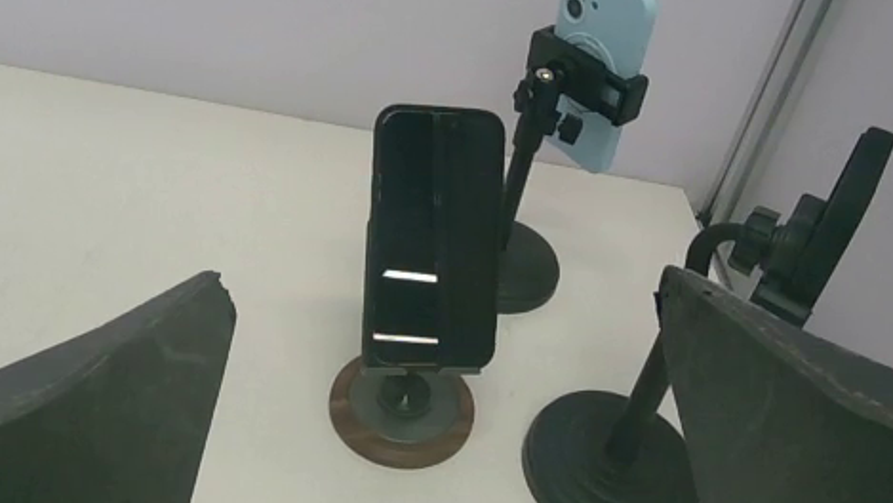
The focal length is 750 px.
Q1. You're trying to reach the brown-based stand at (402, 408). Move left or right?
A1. left

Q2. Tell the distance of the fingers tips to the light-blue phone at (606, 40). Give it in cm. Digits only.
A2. 39.9

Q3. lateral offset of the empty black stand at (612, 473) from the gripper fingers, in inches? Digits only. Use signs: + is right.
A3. 3.8

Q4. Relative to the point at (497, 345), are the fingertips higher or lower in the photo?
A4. higher

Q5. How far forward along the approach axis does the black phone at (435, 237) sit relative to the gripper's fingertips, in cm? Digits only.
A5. 17.1

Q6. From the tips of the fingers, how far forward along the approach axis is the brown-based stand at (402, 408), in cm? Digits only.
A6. 11.0

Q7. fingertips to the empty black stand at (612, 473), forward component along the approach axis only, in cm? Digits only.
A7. 7.3

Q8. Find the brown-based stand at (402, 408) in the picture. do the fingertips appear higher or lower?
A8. higher

